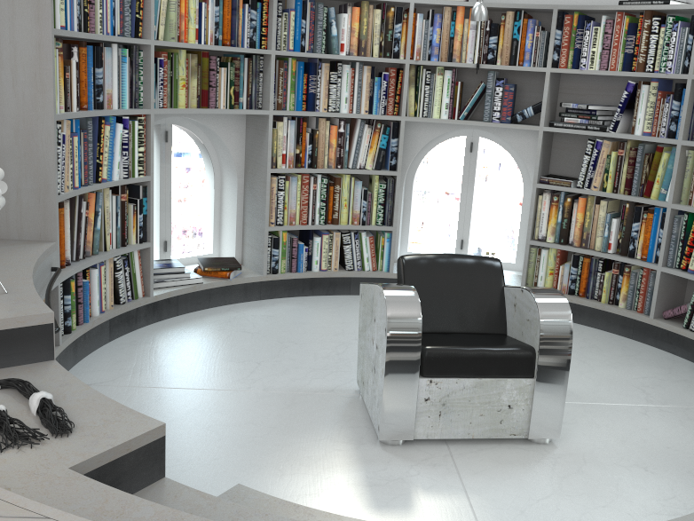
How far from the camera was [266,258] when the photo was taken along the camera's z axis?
210 inches

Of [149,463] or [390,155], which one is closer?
[149,463]

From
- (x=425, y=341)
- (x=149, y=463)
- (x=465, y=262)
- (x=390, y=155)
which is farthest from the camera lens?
(x=390, y=155)

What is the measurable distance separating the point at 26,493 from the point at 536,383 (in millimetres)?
2195

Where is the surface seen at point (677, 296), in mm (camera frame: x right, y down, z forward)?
(2105, 226, 5017)

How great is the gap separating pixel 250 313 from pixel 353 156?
1.31 meters

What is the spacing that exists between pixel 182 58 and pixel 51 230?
151cm

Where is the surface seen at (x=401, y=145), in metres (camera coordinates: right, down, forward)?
(0.38, -0.80, 5.44)

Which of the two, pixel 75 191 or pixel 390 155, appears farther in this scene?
pixel 390 155

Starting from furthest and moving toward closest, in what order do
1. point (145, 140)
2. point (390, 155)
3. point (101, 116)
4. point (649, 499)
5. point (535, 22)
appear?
point (390, 155) → point (535, 22) → point (145, 140) → point (101, 116) → point (649, 499)

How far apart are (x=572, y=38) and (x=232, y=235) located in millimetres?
2636

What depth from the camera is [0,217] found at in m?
3.67

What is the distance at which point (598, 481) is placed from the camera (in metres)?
3.19

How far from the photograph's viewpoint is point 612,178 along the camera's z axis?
199 inches

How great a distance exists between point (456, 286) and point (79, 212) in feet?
6.44

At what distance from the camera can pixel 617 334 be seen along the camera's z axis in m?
5.13

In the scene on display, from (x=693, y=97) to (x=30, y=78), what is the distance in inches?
143

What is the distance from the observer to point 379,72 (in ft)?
18.1

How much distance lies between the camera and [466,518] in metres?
2.86

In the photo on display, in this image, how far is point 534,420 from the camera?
3435mm

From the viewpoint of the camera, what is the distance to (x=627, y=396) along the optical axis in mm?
4107

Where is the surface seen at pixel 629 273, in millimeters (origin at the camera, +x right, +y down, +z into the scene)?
(1821, 86, 5077)

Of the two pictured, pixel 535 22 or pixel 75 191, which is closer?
pixel 75 191
